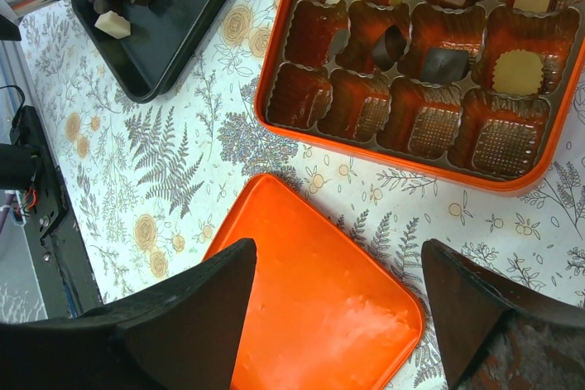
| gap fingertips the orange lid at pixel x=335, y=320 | 0.14 meters |
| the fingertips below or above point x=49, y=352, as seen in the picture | above |
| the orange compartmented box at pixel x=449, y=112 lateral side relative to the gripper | right |
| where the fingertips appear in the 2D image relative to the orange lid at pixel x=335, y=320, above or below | above |
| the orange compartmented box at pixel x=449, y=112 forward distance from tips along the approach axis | 0.11 meters |
